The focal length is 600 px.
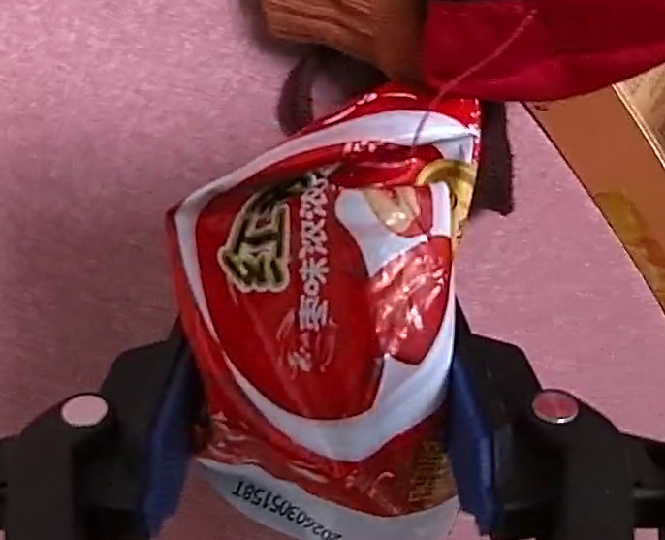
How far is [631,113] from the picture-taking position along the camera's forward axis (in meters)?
0.140

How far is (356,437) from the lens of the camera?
0.089 m

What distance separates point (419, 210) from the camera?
8.5 centimetres

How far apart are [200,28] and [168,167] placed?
3.6 cm

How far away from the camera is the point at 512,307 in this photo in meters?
0.172

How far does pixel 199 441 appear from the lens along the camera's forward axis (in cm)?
10.0

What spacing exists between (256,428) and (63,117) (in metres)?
0.090

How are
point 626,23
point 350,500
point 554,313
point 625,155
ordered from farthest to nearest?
point 554,313 → point 625,155 → point 350,500 → point 626,23

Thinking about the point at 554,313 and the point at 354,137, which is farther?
the point at 554,313

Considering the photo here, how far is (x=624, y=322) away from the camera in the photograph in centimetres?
18.6

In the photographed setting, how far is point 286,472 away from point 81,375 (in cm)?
7.3

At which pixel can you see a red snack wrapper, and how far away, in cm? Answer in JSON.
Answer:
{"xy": [329, 316], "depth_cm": 8.4}

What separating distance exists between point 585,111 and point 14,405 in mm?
174

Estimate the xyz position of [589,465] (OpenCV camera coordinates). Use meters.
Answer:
(0.033, 0.027, 0.070)

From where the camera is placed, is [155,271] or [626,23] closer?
[626,23]

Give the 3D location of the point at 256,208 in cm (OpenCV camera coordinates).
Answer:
(-1.1, -0.9, 8.8)

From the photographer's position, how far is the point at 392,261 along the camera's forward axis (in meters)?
0.083

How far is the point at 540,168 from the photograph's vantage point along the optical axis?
0.552 feet
